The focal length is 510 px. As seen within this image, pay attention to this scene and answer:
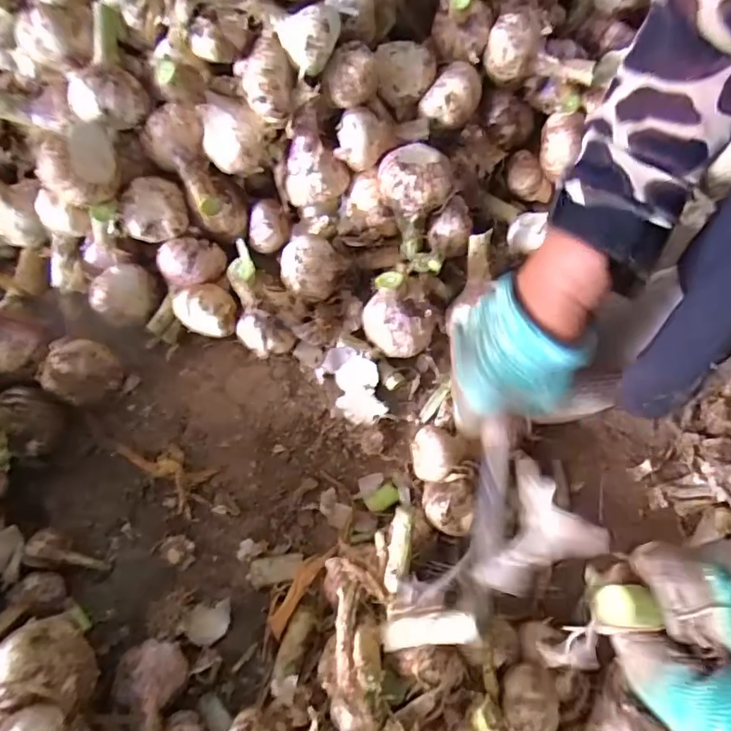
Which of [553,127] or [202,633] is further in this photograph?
[553,127]

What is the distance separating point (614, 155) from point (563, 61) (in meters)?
0.199

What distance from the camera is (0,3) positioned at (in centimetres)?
40.5

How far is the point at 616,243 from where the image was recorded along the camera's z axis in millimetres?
286

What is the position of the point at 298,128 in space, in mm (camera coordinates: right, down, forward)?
(-52, -185, 399)

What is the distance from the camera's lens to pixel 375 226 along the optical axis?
443mm

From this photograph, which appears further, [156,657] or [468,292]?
[468,292]

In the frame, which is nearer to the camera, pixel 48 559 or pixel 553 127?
pixel 48 559

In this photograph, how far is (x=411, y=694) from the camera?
0.315m

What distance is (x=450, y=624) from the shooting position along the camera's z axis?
0.264 m

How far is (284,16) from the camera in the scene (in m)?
0.371

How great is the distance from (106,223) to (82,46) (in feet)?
0.456

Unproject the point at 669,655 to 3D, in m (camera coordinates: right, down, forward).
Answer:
(0.115, 0.110, 0.194)

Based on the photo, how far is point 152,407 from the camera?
0.449 meters

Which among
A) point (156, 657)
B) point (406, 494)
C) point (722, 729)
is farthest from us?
point (406, 494)

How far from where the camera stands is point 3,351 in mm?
408

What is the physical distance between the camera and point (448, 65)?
0.431 meters

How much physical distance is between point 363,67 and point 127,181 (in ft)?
0.705

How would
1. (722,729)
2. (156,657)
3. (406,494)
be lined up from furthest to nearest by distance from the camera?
1. (406,494)
2. (156,657)
3. (722,729)

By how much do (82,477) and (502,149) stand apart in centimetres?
47.0

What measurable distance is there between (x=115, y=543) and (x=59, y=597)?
2.02 inches

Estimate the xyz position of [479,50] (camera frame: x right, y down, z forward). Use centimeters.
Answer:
(9.5, -26.3, 42.7)

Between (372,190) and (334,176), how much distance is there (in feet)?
0.111
